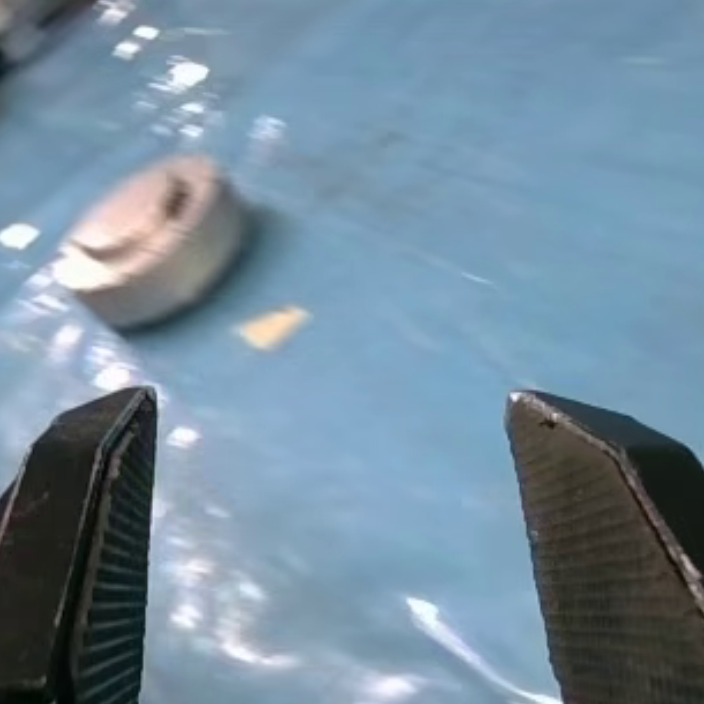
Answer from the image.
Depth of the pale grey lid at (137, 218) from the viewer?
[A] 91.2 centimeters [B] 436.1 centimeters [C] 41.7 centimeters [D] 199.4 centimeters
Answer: C
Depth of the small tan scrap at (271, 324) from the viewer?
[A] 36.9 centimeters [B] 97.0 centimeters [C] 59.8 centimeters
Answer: A
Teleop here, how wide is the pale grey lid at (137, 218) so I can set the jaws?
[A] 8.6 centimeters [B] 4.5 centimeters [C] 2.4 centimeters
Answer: A
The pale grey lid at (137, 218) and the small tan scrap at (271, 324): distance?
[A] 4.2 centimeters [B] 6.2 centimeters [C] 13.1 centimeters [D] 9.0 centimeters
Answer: D
